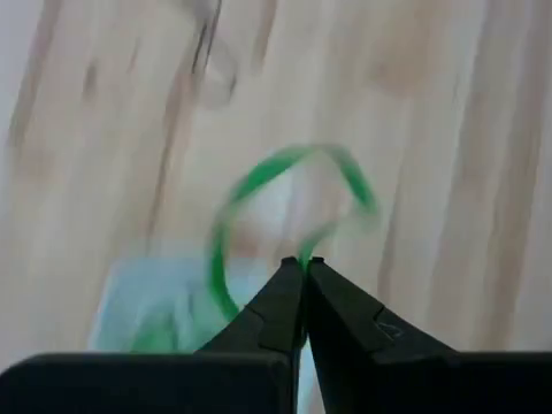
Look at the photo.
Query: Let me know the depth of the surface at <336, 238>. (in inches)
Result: Looks like 11.9 inches.
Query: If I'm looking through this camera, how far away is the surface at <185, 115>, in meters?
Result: I'd say 0.293 meters.
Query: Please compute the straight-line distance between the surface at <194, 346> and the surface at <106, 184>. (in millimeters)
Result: It's about 142 millimeters.
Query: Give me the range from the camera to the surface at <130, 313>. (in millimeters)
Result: Close to 279 millimeters.
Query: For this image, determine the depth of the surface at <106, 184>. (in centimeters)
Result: 28.3 centimeters, roughly.
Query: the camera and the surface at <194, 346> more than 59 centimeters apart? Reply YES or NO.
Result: NO.
